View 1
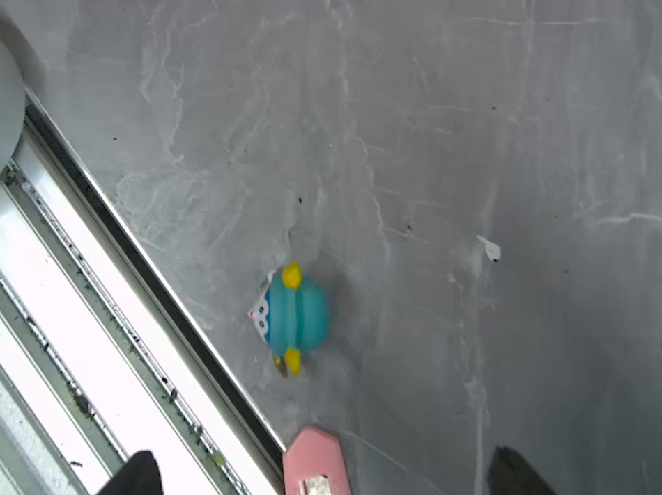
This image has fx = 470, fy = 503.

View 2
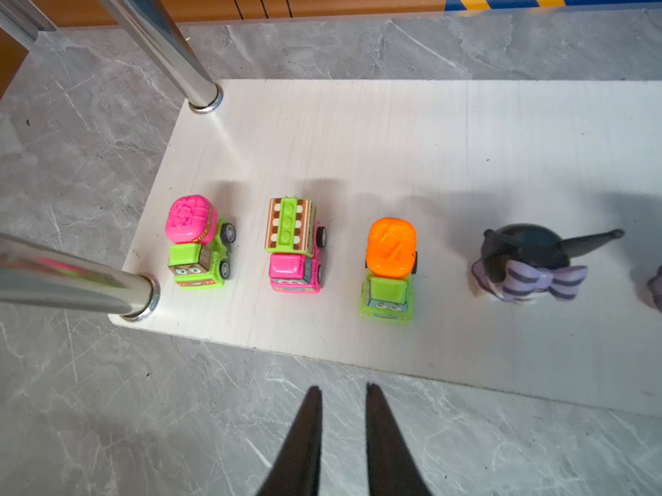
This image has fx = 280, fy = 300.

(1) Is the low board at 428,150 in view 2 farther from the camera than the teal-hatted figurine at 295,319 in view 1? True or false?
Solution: true
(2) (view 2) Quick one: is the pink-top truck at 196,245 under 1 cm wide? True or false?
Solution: false
